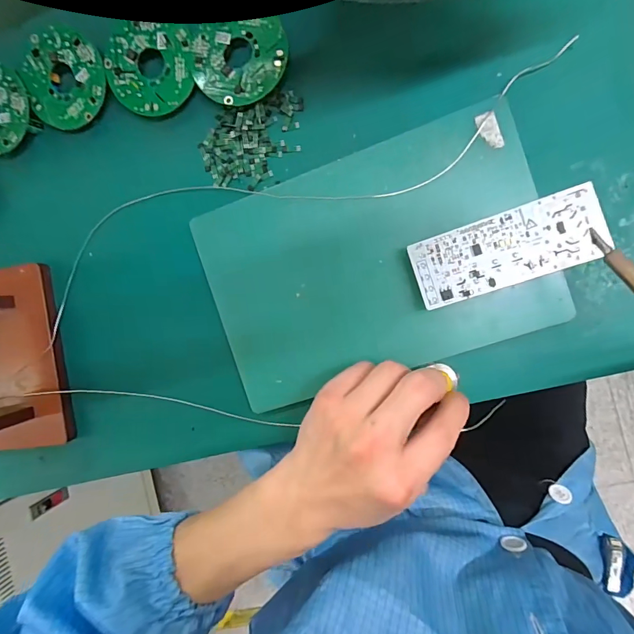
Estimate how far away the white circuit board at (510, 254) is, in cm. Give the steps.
Edges: (416, 280), (604, 216)
Real span ≈ 11.7 cm
Apparent span = √((604 − 416)² + (280 − 216)²) = 199 px
Focal length ≈ 390 px
Depth = focal length × real span ÷ apparent span = 390 × 11.7 ÷ 199 = 22.9 cm
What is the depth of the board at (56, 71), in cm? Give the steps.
Edges: (63, 28), (63, 131)
Real span ≈ 7.2 cm
Apparent span = 131 − 28 = 103 px
Depth = focal length × real span ÷ apparent span = 390 × 7.2 ÷ 103 = 27.3 cm
